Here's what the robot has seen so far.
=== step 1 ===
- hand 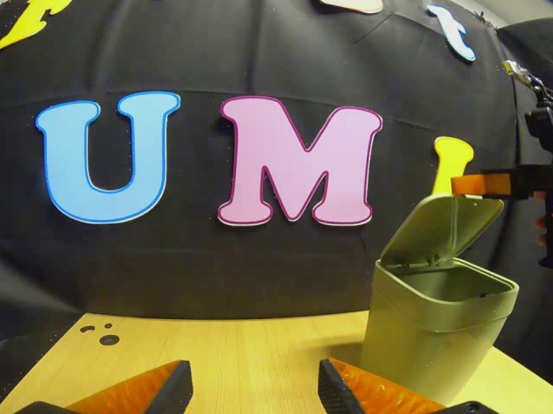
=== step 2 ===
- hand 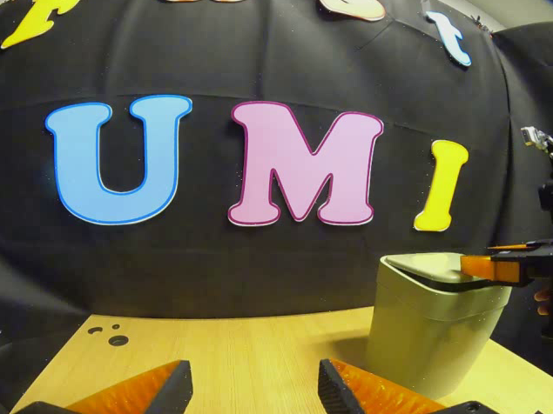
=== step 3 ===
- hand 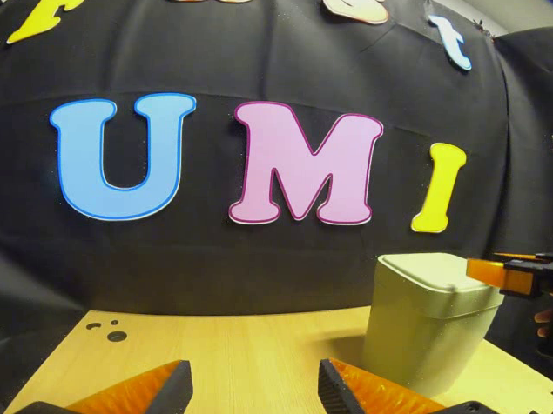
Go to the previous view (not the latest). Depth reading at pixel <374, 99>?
24.4 inches from the camera.

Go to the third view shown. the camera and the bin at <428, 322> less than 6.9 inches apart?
no

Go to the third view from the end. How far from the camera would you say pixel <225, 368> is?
It's roughly 19.1 inches from the lens.

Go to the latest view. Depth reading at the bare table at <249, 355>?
It's about 21.3 inches away.

